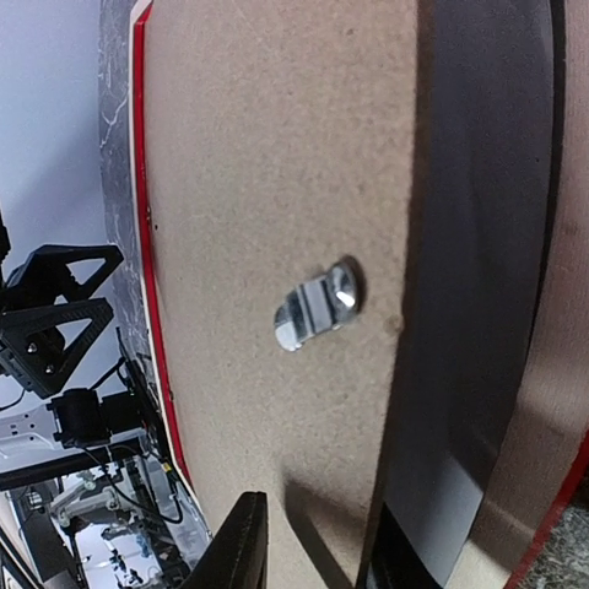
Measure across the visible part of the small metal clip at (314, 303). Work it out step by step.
Actual size: about 1.0 cm
Edge pixels: (302, 283), (329, 329)
Size in pixels = sqrt((329 - 302)^2 + (329 - 283)^2) = 53 px
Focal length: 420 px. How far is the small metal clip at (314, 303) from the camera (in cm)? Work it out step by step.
Depth = focal length * actual size / size in pixels = 420 * 1.0 / 53 = 7.9 cm
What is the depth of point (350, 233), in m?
0.065
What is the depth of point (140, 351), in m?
0.553
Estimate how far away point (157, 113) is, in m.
0.231
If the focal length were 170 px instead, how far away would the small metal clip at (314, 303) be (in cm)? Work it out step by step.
Depth = focal length * actual size / size in pixels = 170 * 1.0 / 53 = 3.2 cm
